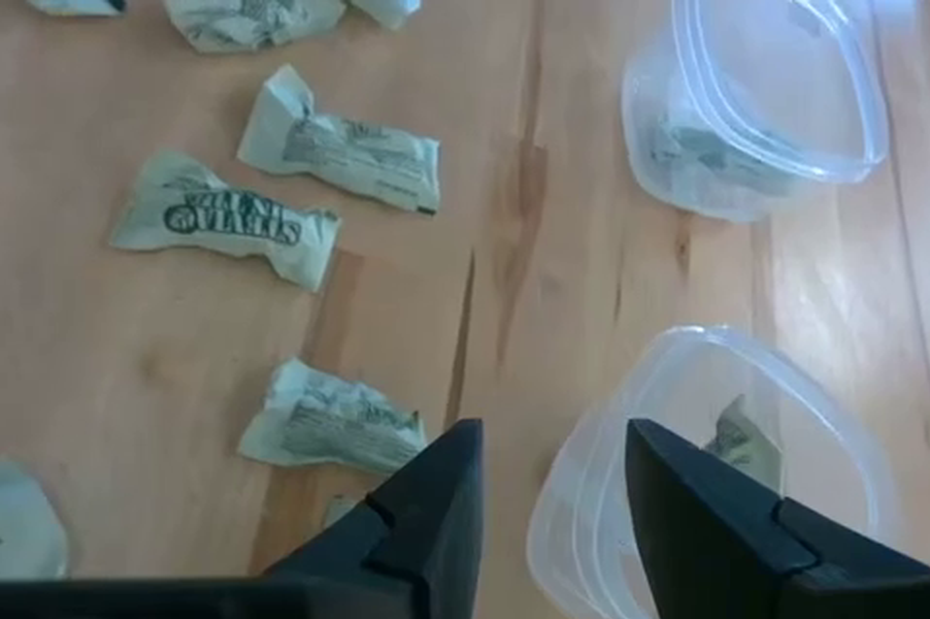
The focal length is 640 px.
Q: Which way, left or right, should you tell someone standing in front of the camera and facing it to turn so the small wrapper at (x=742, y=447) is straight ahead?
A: left
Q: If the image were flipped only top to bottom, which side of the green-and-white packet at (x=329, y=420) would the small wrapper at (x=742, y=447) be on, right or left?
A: right
